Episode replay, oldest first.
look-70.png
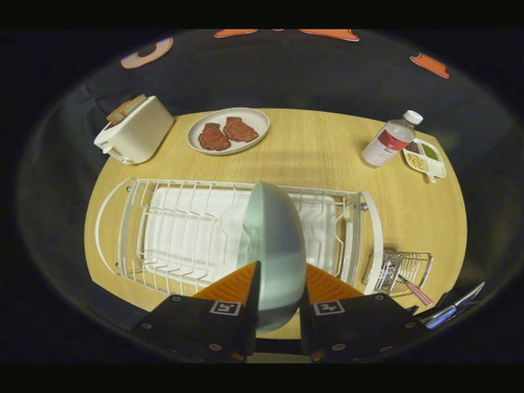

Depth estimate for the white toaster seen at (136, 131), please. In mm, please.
311 millimeters
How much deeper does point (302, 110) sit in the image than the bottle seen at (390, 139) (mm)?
179 millimeters
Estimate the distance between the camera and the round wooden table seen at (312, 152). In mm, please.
357 millimeters
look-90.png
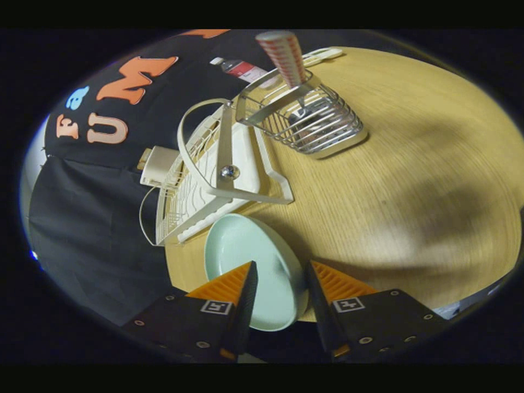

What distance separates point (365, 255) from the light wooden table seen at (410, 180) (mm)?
80 millimeters
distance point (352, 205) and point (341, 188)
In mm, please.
20 millimeters
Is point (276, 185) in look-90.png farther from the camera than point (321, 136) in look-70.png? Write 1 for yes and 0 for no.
0
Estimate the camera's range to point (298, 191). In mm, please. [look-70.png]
306 millimeters
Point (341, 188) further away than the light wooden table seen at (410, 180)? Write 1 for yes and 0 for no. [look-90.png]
1
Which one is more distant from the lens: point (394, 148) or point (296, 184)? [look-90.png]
Point (296, 184)
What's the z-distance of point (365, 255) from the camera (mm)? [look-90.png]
125 millimeters
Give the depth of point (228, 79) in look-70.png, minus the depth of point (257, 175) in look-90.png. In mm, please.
140 millimeters
